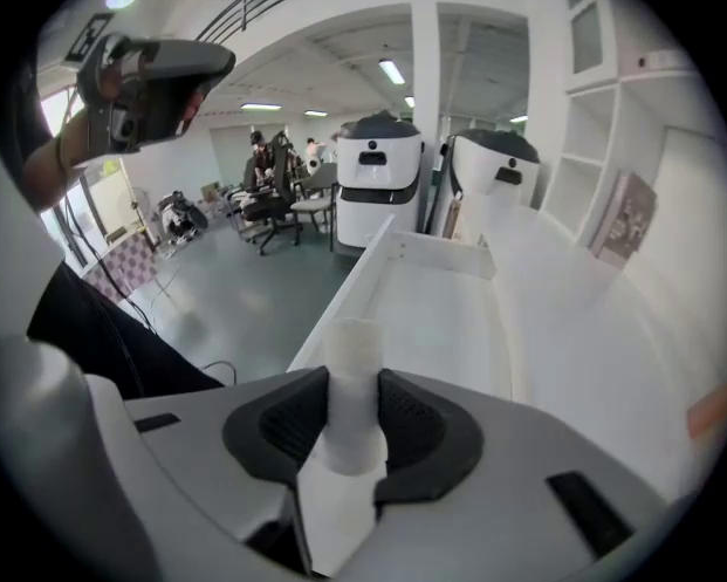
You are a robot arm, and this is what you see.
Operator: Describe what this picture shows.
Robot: A wrist or hand-held gripper view of a white cylindrical object held above an open white drawer, in a workshop-like room with black-and-white machines, chairs and people in the background.
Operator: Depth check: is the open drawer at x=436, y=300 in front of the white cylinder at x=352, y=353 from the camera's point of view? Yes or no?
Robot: no
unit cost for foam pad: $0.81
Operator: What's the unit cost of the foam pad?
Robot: The foam pad costs $0.81 per unit.
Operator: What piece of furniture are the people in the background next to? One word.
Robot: Chairs
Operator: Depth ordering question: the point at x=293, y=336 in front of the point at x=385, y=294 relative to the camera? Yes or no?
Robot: no
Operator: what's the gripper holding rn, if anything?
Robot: A white cylindrical object
